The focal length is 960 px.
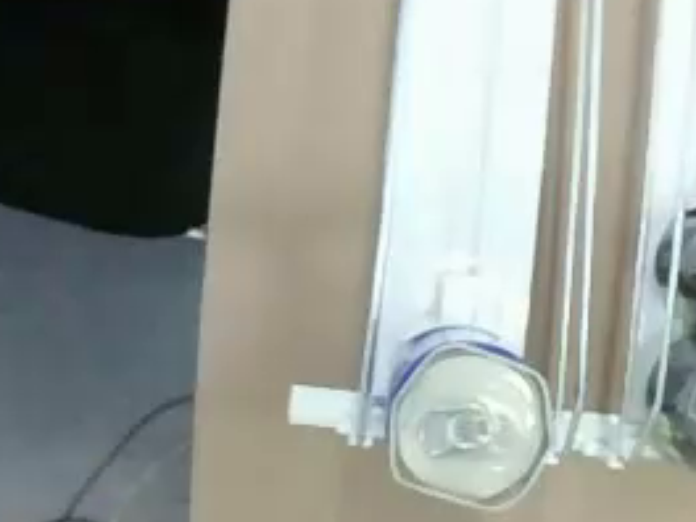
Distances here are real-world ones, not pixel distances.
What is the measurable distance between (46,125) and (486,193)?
2.109 ft

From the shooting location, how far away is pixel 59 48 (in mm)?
932

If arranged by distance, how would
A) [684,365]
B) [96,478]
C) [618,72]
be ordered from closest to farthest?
[684,365], [618,72], [96,478]

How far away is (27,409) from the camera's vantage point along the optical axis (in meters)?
1.345

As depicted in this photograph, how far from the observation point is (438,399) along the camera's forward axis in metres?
0.286

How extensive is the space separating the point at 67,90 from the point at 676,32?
679 mm

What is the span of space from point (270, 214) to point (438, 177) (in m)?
0.077

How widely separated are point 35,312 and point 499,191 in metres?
1.070

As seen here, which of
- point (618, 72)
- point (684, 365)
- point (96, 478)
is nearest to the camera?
point (684, 365)

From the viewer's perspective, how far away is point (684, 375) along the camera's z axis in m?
0.365

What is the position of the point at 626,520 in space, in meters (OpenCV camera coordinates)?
(0.130, 0.120, 0.422)

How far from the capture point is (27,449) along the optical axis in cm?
134.3

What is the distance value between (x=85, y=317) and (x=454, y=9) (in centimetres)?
103.3

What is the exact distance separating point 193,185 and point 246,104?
1.688 feet

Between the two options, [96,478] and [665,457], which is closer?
[665,457]

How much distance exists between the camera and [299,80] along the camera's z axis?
43.0cm

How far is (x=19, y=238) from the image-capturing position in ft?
4.442

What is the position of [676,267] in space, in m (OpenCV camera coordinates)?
(0.127, 0.002, 0.355)

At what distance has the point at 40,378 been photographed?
1.345 metres

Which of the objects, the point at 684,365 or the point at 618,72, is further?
the point at 618,72

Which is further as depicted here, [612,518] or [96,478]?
[96,478]

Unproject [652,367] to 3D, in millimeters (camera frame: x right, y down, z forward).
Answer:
(137, 47, 413)

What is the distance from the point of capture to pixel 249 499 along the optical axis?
1.409 feet
